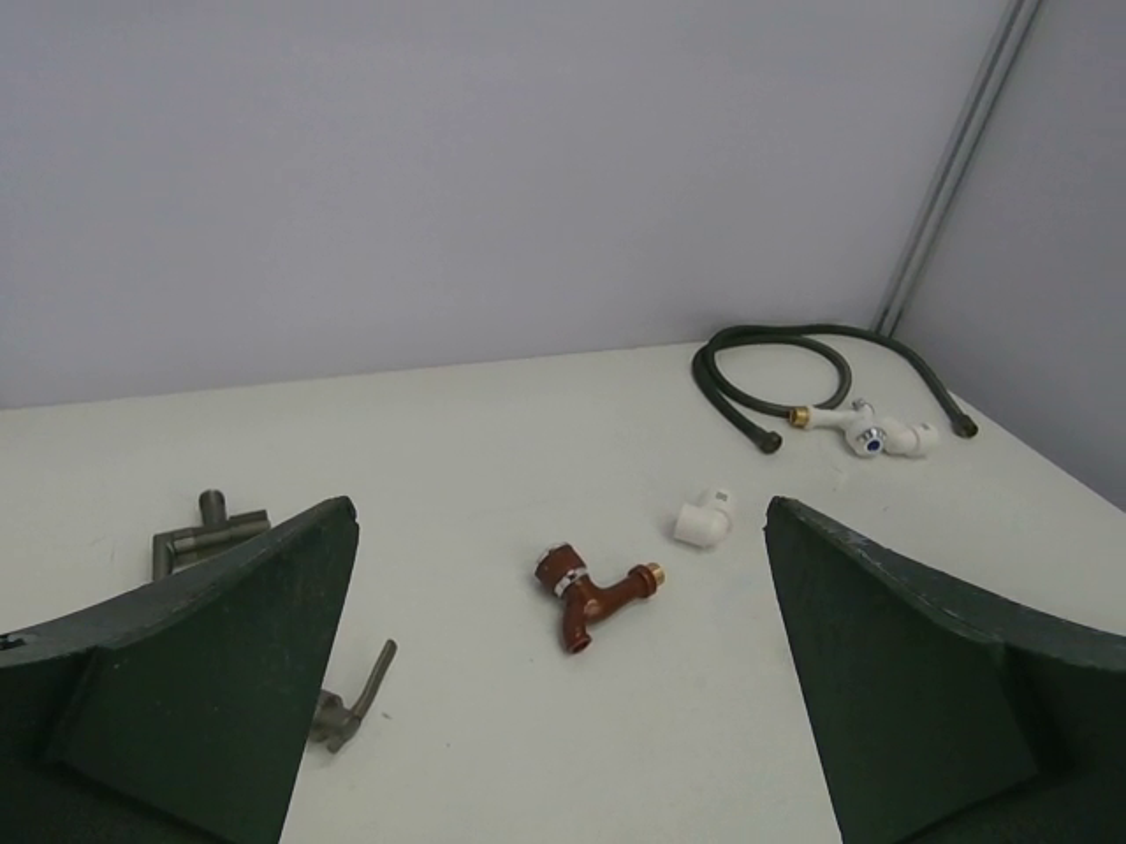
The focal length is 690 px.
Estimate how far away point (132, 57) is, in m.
0.54
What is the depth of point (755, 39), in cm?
72.8
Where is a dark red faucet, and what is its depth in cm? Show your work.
Pixel: (588, 605)
Edges: (562, 545), (615, 611)
Span in pixels = √((615 − 562)² + (611 − 545)²) = 85 px
Physical span ≈ 6.6 cm
Distance = focal length × physical span ÷ span in pixels = 690 × 6.6 ÷ 85 = 53.6 cm
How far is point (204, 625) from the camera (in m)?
0.09
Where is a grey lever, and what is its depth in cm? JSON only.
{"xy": [338, 721], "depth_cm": 42.4}
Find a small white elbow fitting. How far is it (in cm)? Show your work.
Pixel: (701, 523)
Edges: (678, 518), (731, 518)
Span in pixels = 731 − 678 = 53 px
Physical span ≈ 4.8 cm
Distance = focal length × physical span ÷ span in pixels = 690 × 4.8 ÷ 53 = 62.5 cm
